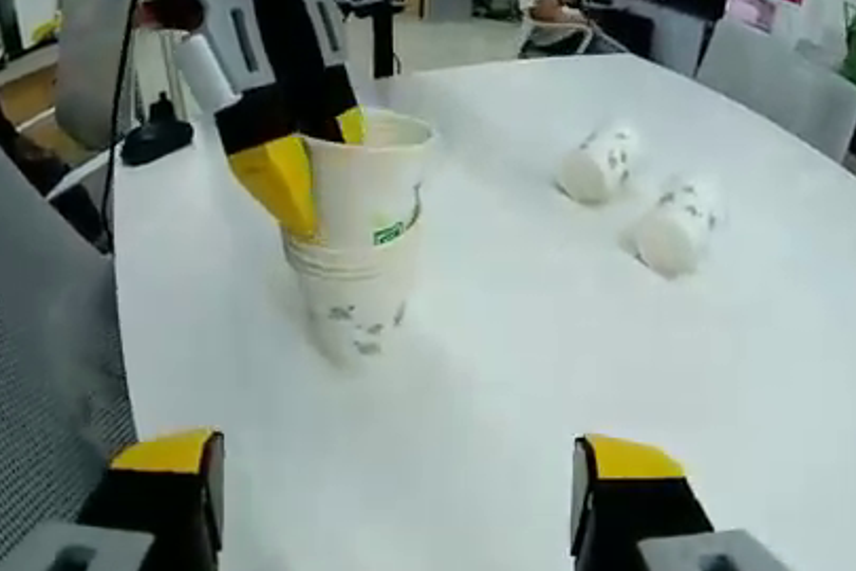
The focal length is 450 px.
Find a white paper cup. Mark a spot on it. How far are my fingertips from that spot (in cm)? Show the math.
Where the fingertips would meet: pixel (431, 403), depth ≈ 12.8 cm
White paper cup: pixel (366, 182), depth ≈ 19.2 cm
Ahead = object depth - fingertip depth = 19.2 - 12.8 = 6.4 cm
Right of the fingertips ≈ -2.3 cm
Down from the fingertips ≈ -7.2 cm
Distance = √(ahead² + right² + down²) = √(6.4² + (-2.3)² + (-7.2)²) = 9.9 cm
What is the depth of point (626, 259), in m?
0.352
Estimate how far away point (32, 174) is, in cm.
62.4
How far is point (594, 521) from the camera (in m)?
0.066
